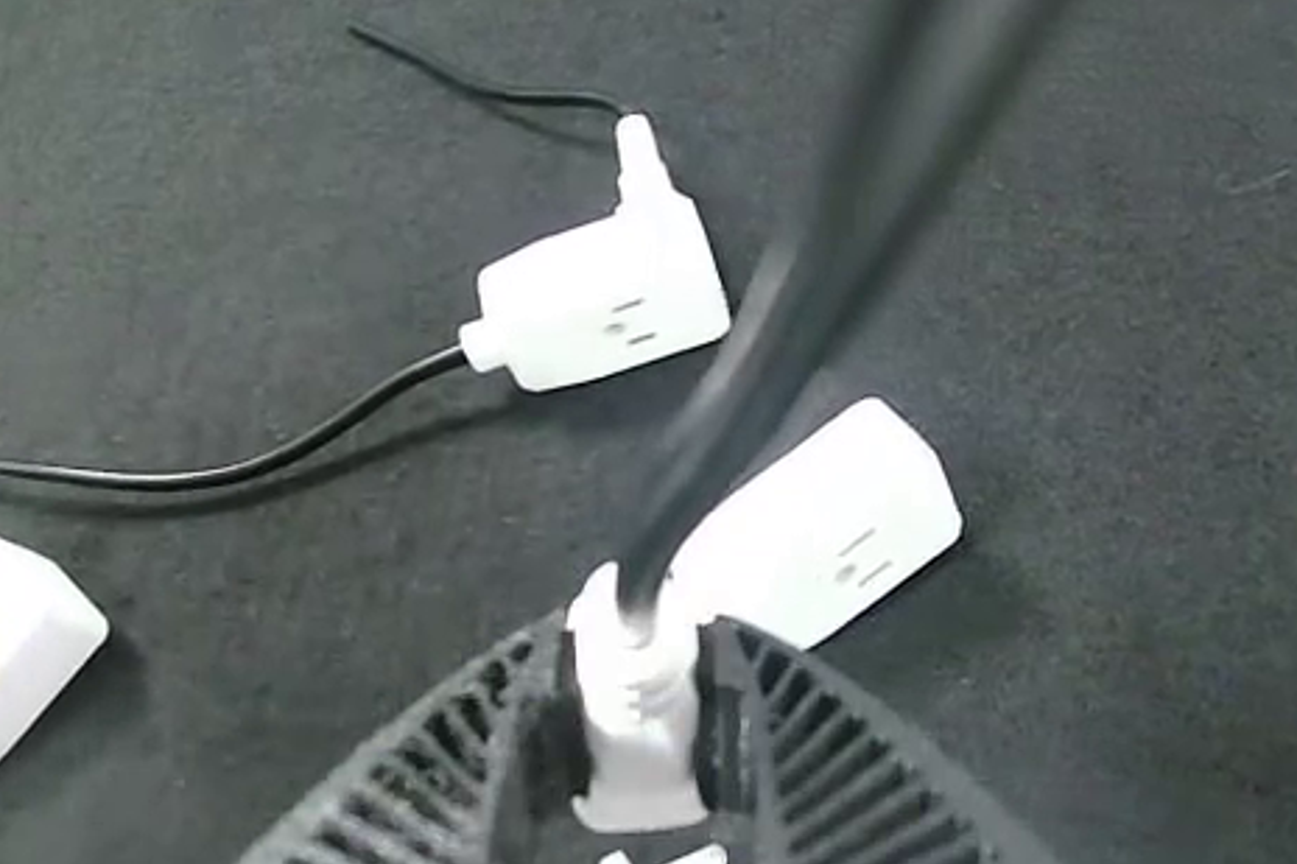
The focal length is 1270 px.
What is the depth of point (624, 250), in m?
0.255
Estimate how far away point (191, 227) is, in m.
0.323
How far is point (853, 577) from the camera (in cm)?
22.4
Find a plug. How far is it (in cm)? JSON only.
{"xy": [607, 297], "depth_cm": 25.9}
